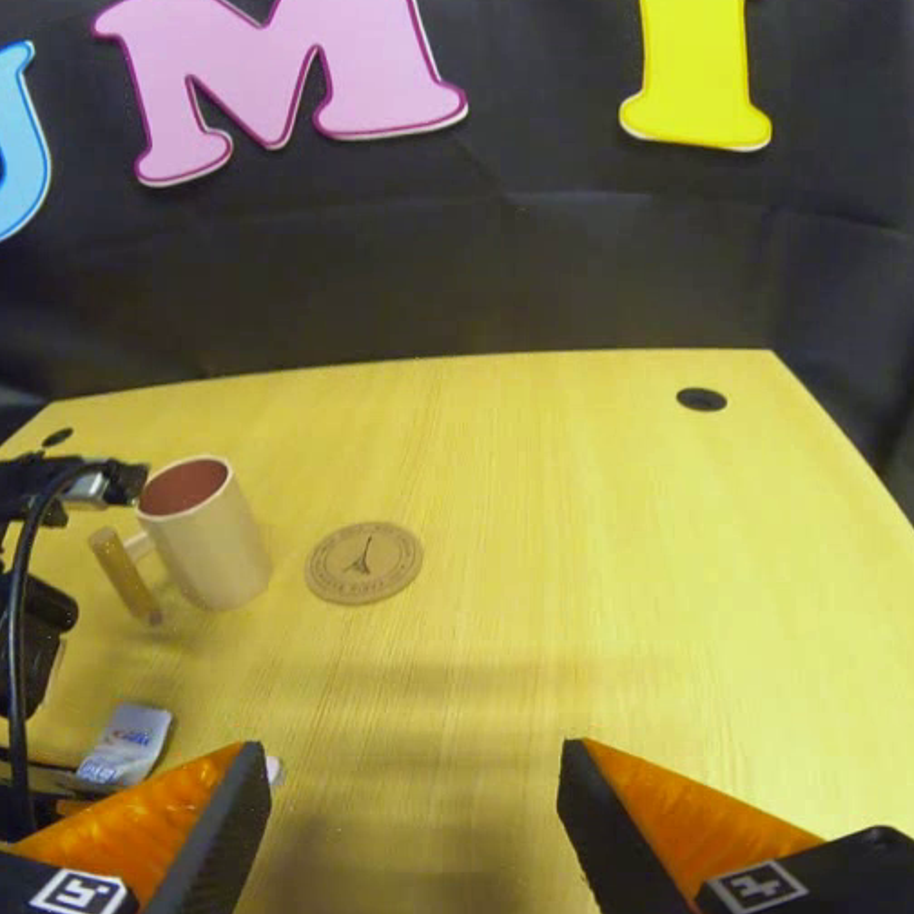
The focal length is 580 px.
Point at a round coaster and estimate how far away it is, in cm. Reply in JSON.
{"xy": [363, 564], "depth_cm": 42.5}
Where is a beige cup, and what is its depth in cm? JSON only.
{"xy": [194, 514], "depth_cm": 36.7}
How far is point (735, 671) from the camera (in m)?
0.282
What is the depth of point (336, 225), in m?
0.571
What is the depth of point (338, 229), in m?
0.575
